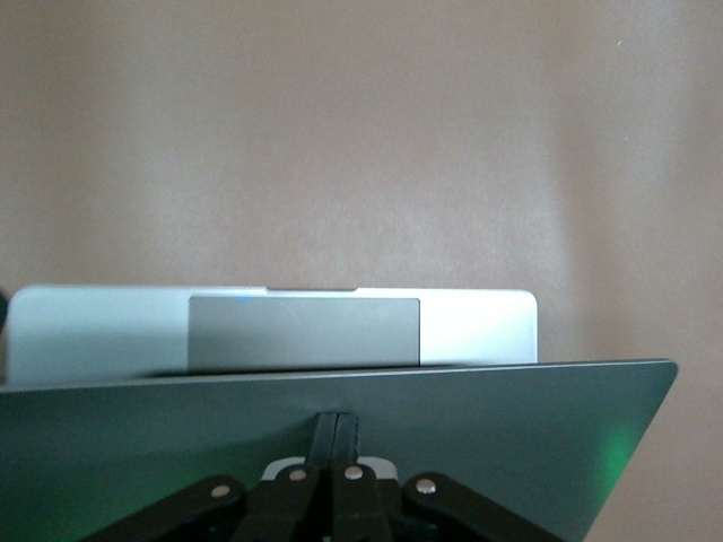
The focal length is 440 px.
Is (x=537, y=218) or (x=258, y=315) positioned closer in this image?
(x=258, y=315)

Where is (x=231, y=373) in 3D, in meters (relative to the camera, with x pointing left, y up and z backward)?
(0.075, -0.054, -0.245)

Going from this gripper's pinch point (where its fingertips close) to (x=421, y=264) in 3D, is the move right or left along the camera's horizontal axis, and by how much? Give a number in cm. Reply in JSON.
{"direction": "right", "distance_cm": 4.7}

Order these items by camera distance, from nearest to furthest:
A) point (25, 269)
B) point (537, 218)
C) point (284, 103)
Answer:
point (25, 269)
point (284, 103)
point (537, 218)

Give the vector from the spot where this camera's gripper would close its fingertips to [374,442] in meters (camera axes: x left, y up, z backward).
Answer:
(-0.014, -0.004, -0.009)

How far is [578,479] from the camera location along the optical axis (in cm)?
19.5

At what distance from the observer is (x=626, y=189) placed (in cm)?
32.5

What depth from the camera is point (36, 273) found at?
0.23 meters

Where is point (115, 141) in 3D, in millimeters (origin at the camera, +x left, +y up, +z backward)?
(138, 74, -240)

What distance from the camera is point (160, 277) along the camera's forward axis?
24.2 cm

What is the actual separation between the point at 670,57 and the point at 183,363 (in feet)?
1.38

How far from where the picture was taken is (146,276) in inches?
9.46

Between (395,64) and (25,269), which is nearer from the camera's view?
(25,269)

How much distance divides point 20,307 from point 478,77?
306mm

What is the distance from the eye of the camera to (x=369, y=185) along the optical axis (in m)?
0.28

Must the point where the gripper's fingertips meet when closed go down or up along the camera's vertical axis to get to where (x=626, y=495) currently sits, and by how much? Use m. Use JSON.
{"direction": "down", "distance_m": 0.095}

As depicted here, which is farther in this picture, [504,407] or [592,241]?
[592,241]

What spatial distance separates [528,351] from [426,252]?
97 mm

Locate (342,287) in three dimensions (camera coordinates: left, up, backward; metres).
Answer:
(0.014, -0.007, -0.268)

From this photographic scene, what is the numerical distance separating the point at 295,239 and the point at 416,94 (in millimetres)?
126

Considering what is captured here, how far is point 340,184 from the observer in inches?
10.67

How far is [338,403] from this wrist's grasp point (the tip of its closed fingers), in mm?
14

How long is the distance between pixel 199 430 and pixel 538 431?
0.449ft

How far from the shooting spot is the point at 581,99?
32.0 centimetres

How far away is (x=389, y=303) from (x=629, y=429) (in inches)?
5.48

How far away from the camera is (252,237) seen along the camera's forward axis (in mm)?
256

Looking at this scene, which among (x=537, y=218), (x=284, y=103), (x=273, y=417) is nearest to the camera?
(x=273, y=417)
